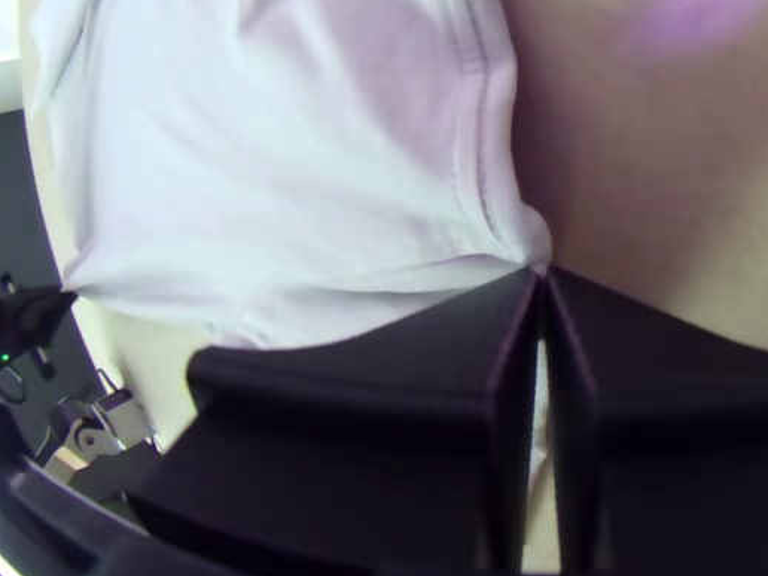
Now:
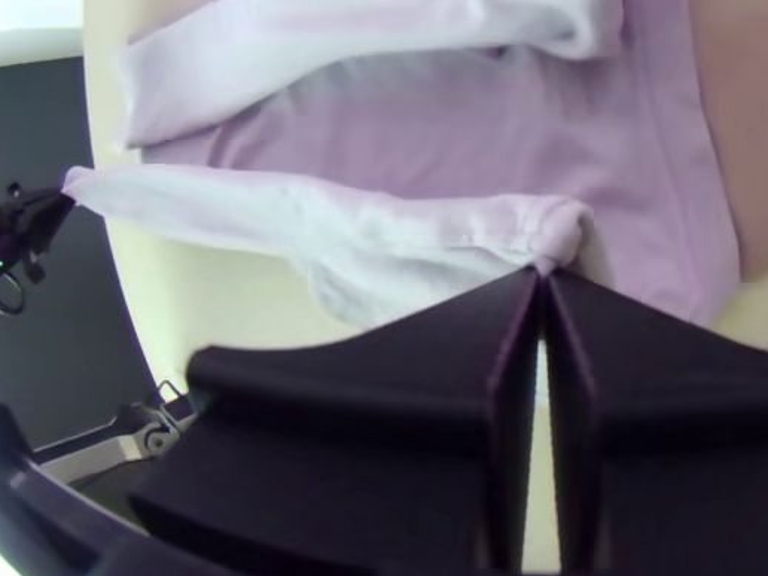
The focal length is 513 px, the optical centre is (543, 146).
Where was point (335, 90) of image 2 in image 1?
out of view
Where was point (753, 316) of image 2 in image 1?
out of view
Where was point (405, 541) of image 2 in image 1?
on the gripper
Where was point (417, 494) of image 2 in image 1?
on the gripper
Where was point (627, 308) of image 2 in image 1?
on the gripper
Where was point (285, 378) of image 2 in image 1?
on the gripper
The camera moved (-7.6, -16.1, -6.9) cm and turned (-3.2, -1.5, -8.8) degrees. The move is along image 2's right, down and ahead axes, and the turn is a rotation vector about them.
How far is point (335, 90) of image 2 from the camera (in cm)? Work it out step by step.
Match in image 1: out of view, so can't triangulate
Depth ≈ 26.5 cm
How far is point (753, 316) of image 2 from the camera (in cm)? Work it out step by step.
Match in image 1: out of view, so can't triangulate
Depth ≈ 19.5 cm
